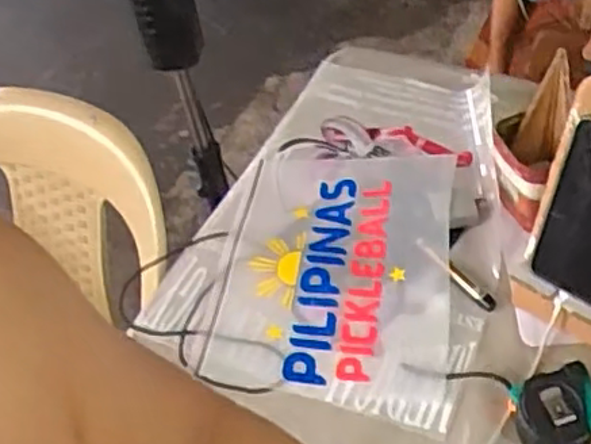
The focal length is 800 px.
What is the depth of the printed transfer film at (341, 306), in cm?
86.5
